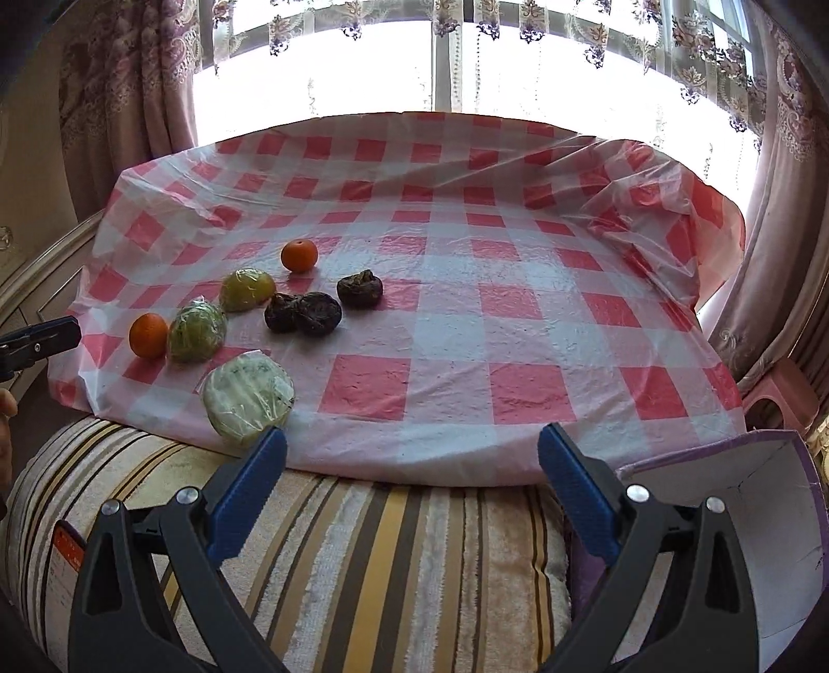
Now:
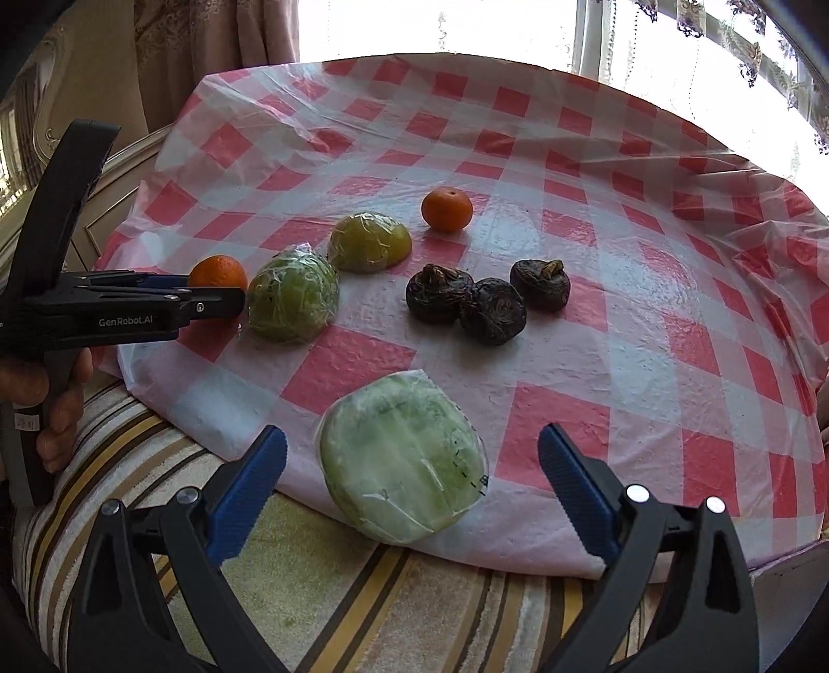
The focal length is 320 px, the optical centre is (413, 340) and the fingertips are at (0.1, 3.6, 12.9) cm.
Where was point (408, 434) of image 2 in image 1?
[248, 381]
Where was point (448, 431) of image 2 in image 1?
[271, 377]
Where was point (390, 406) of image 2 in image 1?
[239, 368]
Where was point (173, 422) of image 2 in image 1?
[127, 423]
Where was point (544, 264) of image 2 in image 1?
[356, 275]
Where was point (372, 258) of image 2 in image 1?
[246, 299]
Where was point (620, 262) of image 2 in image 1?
[444, 259]
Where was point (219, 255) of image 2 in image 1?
[147, 313]
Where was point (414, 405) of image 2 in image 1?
[252, 366]
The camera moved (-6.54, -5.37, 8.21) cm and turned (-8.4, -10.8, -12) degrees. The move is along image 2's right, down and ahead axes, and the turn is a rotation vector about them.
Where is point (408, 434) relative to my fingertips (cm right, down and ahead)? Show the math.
Match in image 1: (248, 381)
Lens distortion: large, but it mostly cancels out here
With the camera's turn undone = (248, 381) rotated by (8.4, 10.8, 12) degrees = (318, 306)
Disparity in y = 306 - 434 = -128 px
Pixels from centre = 306 - 340 = -34 px
Depth = (focal length * move down - pixels from centre * move ahead) / disparity = (320 * (-5.37) - (-34) * 8.21) / (-128) = (-1718.4 - (-279.14)) / (-128) = -1439.26 / (-128) = 11.2 cm
Right of the camera = (x - centre x) * depth / focal length = (408 - 413) * 11.2 / 320 = -0.2 cm
Down from the camera = (y - centre y) * depth / focal length = (434 - 340) * 11.2 / 320 = 3.3 cm
Offset = (right, down, depth) - fingertips = (-0.2, 3.3, 11.2) - (0.1, 3.6, 12.9) = (-0.3, -0.3, -1.7) cm
Would closing now pinch that exact spot? yes
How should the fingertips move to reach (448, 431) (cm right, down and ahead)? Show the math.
Match in image 1: (271, 377)
Lens distortion: small
With the camera's turn undone = (271, 377) rotated by (8.4, 10.8, 12) degrees = (339, 307)
Disparity in y = 307 - 431 = -124 px
Pixels from centre = 307 - 340 = -33 px
Depth = (focal length * move down - pixels from centre * move ahead) / disparity = (320 * (-5.37) - (-33) * 8.21) / (-124) = (-1718.4 - (-270.93)) / (-124) = -1447.47 / (-124) = 11.7 cm
Right of the camera = (x - centre x) * depth / focal length = (448 - 413) * 11.7 / 320 = 1.3 cm
Down from the camera = (y - centre y) * depth / focal length = (431 - 340) * 11.7 / 320 = 3.3 cm
Offset = (right, down, depth) - fingertips = (1.3, 3.3, 11.7) - (0.1, 3.6, 12.9) = (1.2, -0.3, -1.2) cm
Would closing now pinch that exact spot? yes
